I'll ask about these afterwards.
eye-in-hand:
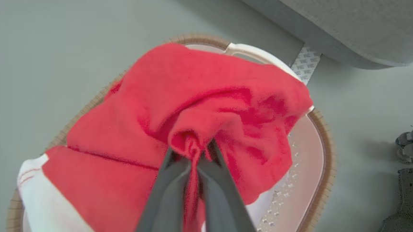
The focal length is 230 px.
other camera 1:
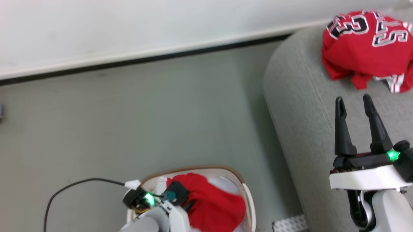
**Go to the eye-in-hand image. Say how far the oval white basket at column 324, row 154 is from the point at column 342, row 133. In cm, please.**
23.1 cm

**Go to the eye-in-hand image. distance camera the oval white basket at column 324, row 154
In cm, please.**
25.5 cm

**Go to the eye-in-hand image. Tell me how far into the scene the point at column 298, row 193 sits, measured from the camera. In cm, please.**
26.7 cm

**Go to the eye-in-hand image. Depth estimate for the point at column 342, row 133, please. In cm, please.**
44.6 cm

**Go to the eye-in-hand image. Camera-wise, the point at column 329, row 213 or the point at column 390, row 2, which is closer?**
the point at column 390, row 2

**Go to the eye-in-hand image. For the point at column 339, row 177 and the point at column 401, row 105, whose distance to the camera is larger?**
the point at column 401, row 105

